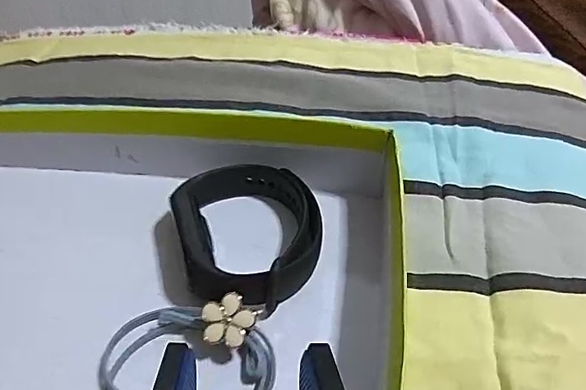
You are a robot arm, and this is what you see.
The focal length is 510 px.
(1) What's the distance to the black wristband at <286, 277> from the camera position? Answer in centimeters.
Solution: ~16.4 cm.
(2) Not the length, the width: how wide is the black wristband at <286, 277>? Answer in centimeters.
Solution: ~5.0 cm.
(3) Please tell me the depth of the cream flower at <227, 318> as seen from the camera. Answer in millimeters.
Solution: ~153 mm.
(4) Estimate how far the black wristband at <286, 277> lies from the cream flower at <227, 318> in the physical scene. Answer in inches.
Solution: ~1.0 in.
